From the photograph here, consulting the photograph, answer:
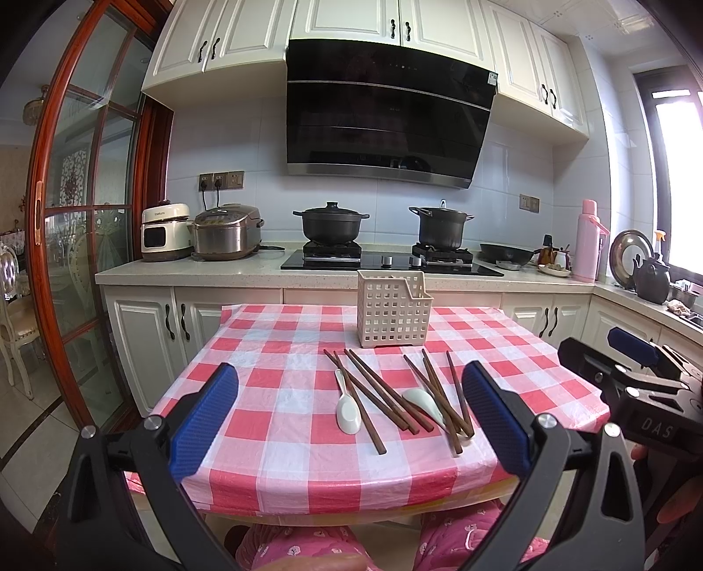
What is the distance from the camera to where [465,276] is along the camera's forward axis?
0.849 meters

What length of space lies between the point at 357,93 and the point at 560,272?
1183mm

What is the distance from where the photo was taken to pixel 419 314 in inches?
21.19

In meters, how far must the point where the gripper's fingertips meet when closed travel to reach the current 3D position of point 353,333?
0.492

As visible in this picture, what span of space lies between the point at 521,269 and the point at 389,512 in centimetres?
117.2

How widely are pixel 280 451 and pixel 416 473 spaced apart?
158mm

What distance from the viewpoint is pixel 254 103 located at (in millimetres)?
1105

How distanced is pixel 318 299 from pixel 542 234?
1520 millimetres

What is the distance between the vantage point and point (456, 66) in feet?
2.577

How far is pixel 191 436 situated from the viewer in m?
0.071

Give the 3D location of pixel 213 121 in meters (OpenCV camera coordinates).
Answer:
(-0.731, -0.891, 1.109)

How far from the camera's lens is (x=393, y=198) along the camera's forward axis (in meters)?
1.306

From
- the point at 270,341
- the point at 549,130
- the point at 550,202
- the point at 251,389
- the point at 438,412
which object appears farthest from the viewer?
the point at 550,202

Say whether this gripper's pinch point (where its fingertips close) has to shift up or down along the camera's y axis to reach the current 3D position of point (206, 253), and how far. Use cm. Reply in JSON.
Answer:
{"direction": "up", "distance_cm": 17.0}

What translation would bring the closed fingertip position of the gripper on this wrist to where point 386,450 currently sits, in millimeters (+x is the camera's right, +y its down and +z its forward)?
(44, 158, 150)

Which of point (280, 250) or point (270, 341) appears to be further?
point (280, 250)

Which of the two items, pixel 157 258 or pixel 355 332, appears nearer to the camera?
pixel 355 332

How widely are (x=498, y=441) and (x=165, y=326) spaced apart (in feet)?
3.269

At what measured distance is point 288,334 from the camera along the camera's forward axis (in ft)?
1.949

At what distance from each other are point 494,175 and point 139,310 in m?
1.824

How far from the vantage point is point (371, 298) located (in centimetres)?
51.8

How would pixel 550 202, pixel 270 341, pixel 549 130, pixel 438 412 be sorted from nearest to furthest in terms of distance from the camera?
pixel 438 412 → pixel 270 341 → pixel 549 130 → pixel 550 202

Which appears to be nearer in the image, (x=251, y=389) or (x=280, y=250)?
(x=251, y=389)

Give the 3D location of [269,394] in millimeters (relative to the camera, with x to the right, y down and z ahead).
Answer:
(-122, 160, 379)

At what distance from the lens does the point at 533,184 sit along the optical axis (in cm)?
132.4

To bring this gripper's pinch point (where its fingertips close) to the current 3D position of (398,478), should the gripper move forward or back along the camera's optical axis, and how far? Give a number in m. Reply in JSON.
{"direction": "forward", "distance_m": 0.109}

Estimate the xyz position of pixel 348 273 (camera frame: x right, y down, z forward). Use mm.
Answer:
(-7, -45, 800)
